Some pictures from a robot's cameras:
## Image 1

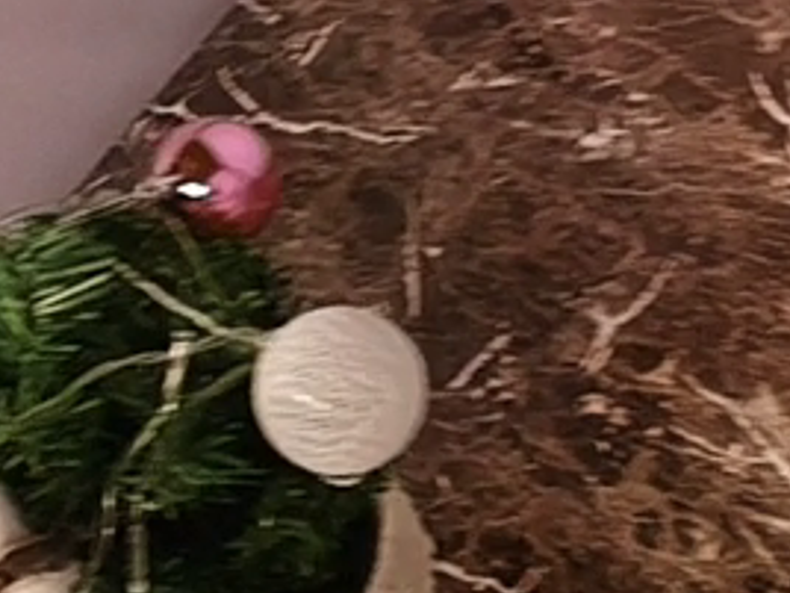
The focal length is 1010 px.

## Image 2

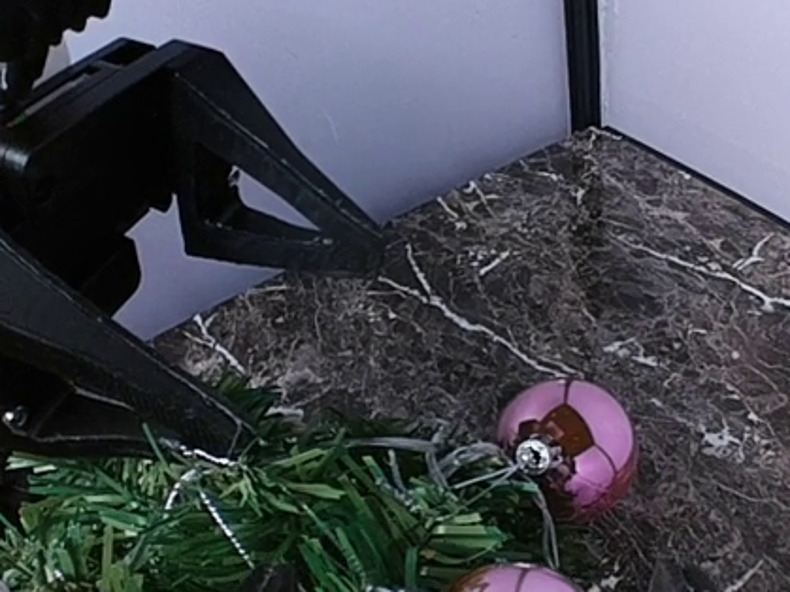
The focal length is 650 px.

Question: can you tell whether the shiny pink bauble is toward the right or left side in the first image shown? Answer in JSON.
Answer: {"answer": "left"}

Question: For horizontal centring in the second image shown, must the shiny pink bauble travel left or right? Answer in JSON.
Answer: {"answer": "left"}

